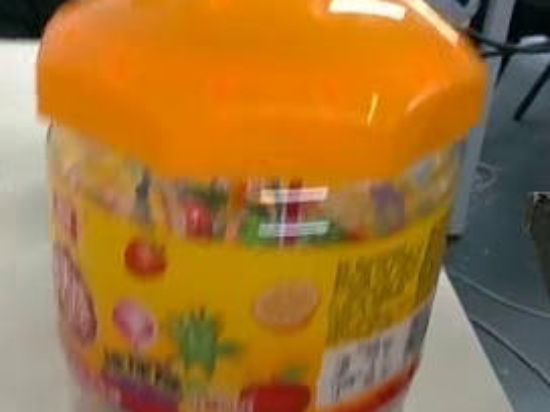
Let me know the depth of the point at x=195, y=285. (in mm) Digits only. Answer: 217
What's the depth to the point at x=162, y=314? (in mm) Digits only. Answer: 225
Length of the straight line joining the point at x=342, y=116 and the point at x=162, y=314? (in mm) Digits only. Answer: 78
The point at x=187, y=184 and the point at x=261, y=396: distance? (in mm) Digits only. Answer: 73
